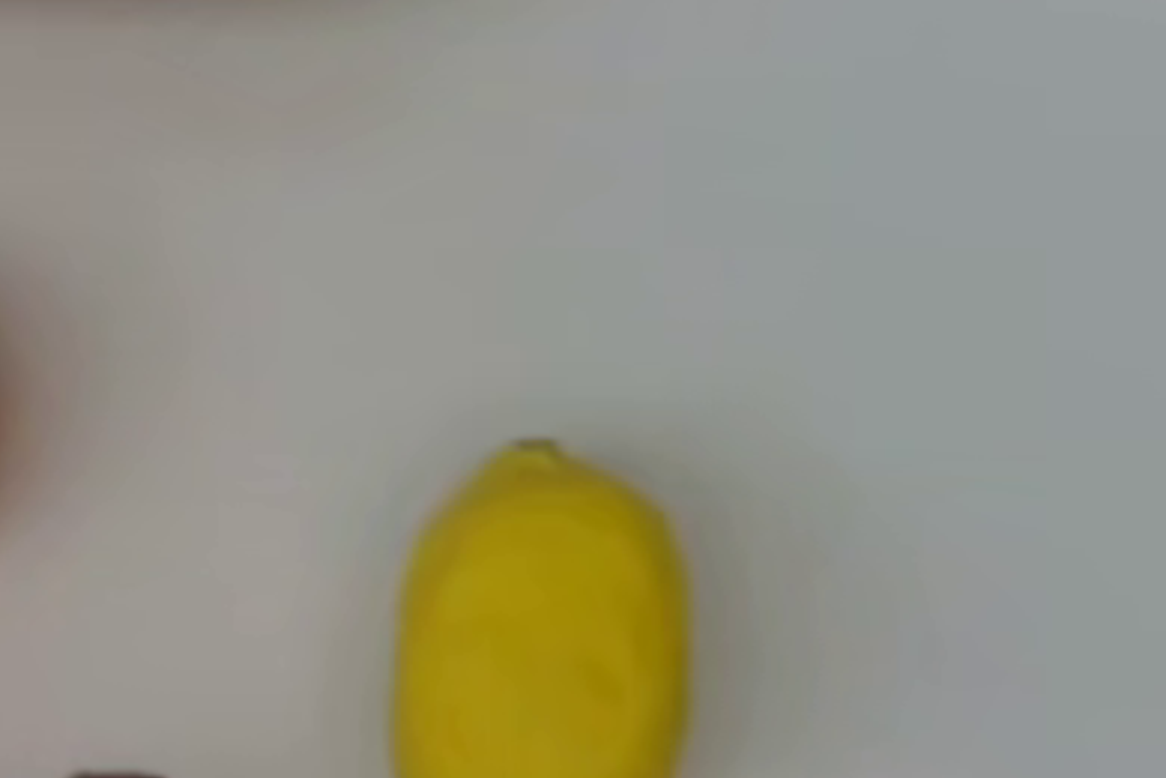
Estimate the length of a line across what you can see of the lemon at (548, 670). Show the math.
True size ≈ 5.5 cm
Endpoints: (396, 670), (689, 670)
Apparent size = 689 - 396 = 293 px
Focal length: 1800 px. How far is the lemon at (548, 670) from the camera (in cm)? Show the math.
Distance from the camera = focal length × true size / apparent size = 1800 × 5.5 / 293 = 33.8 cm
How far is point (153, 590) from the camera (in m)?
0.39
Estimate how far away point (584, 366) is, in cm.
41.5
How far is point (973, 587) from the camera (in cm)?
41.7
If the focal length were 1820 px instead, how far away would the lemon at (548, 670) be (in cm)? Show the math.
Distance from the camera = focal length × true size / apparent size = 1820 × 5.5 / 293 = 34.2 cm
